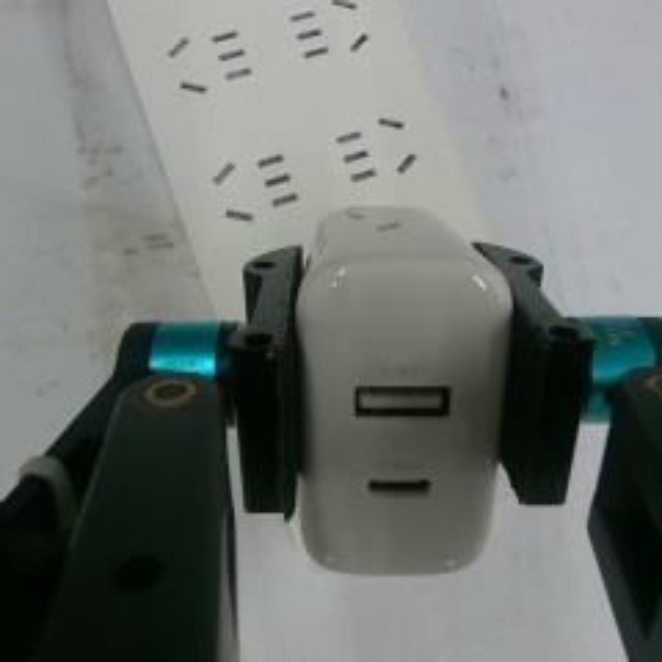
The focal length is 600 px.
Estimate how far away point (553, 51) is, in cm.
23.0
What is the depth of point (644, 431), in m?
0.07
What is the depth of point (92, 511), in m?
0.06
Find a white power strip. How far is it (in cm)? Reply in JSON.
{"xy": [293, 114], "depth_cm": 18.2}
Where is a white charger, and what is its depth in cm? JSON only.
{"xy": [406, 304], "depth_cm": 8.7}
